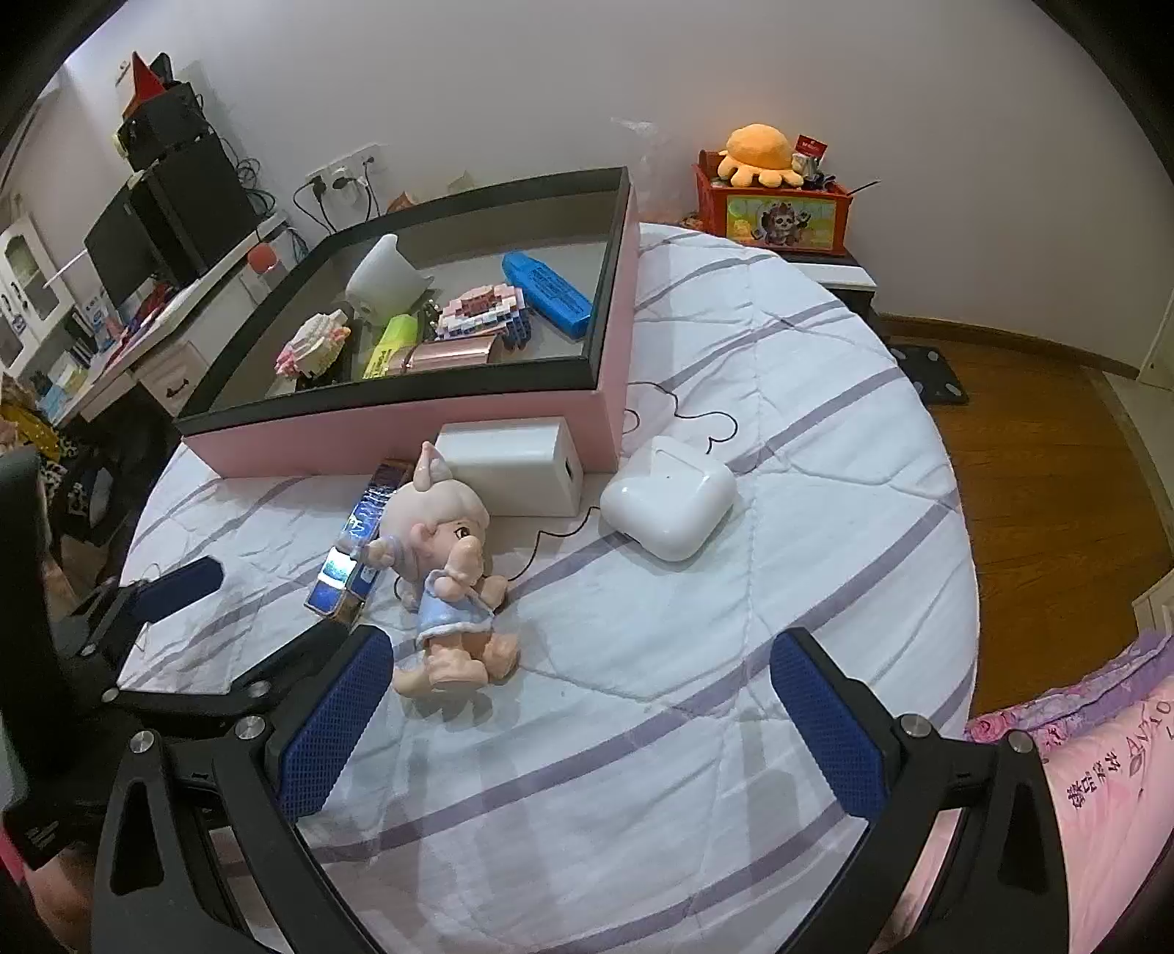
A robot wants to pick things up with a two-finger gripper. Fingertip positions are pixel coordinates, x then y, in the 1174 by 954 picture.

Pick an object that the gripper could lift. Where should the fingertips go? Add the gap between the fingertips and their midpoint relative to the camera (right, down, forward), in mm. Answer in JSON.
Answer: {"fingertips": [[378, 584], [532, 572]], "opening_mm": 62, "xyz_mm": [-46, 27, 154]}

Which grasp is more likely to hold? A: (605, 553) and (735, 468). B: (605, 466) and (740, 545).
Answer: A

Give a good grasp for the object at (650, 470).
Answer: [[600, 579], [715, 435]]

